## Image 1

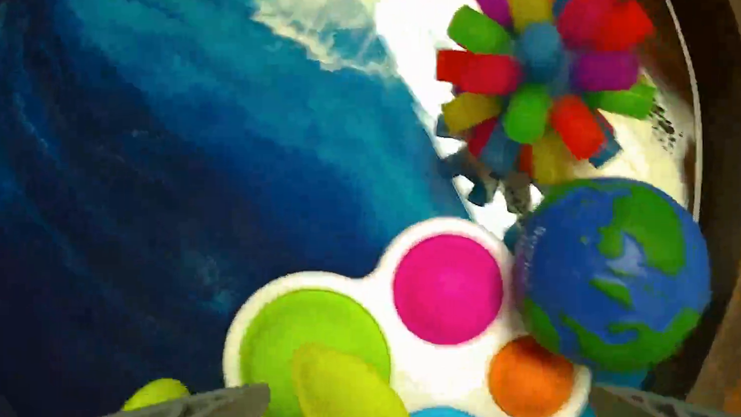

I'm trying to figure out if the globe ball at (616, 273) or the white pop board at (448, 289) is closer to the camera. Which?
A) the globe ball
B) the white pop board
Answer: A) the globe ball
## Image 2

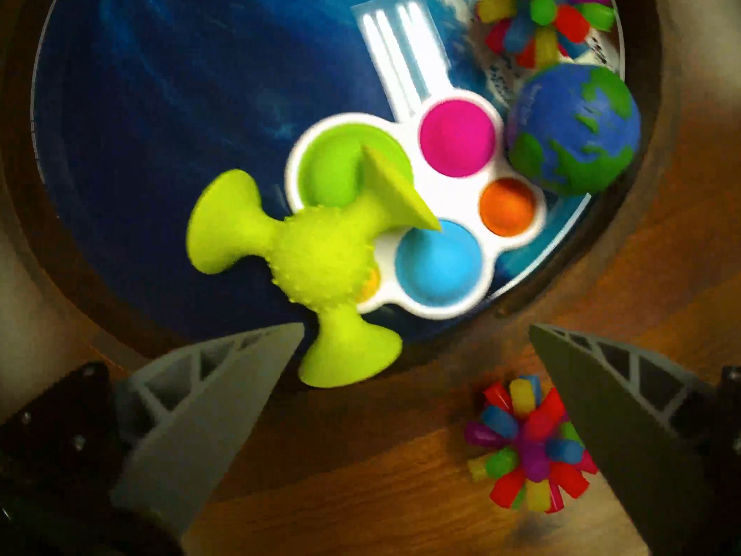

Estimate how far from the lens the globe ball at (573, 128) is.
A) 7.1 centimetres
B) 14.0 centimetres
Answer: B) 14.0 centimetres
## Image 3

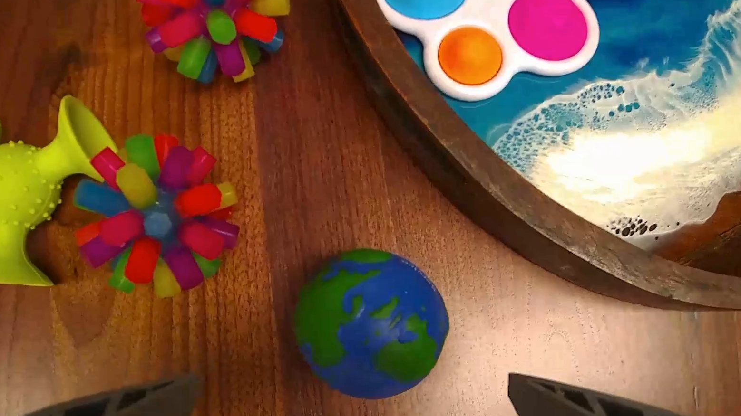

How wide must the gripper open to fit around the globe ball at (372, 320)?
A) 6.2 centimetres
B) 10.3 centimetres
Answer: A) 6.2 centimetres
